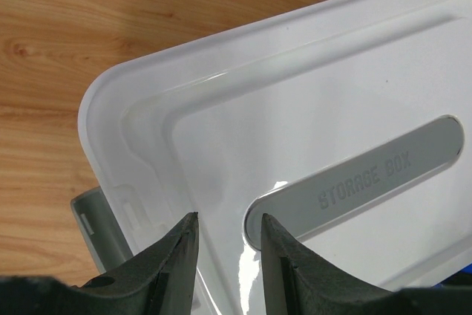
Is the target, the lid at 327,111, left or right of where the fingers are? Right.
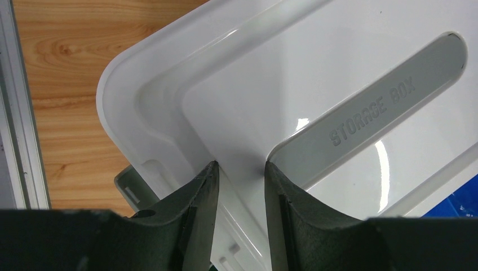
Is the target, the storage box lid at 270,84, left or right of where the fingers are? Right.
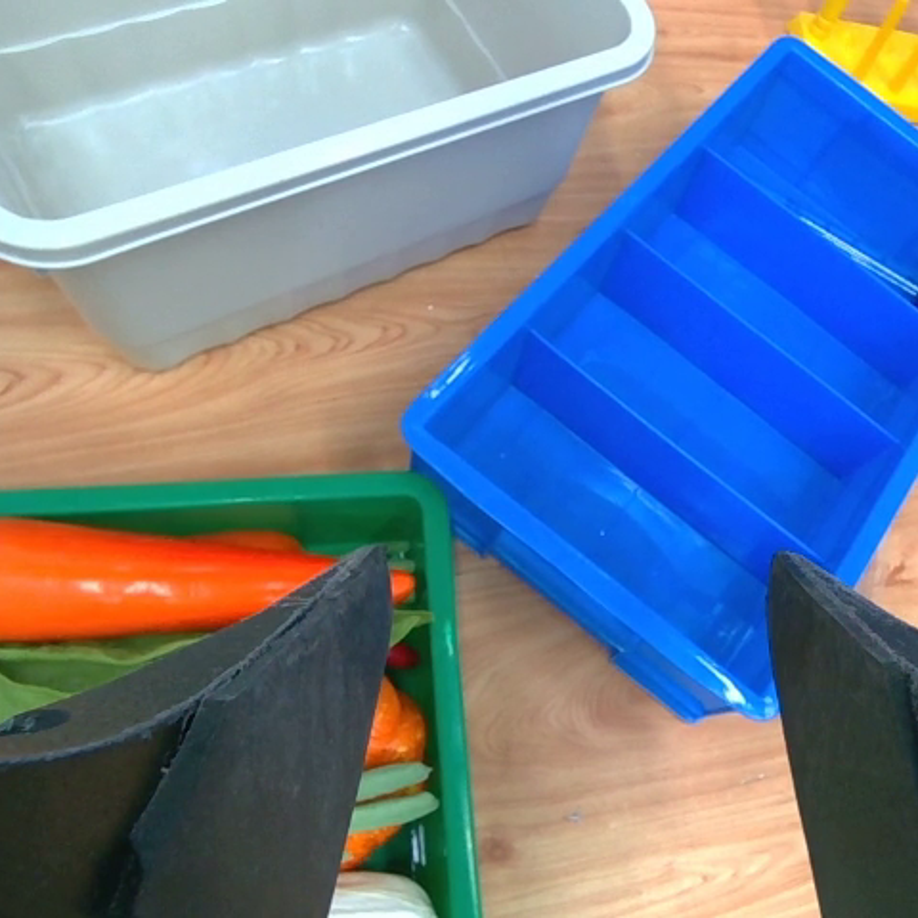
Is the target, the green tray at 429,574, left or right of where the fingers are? Left.
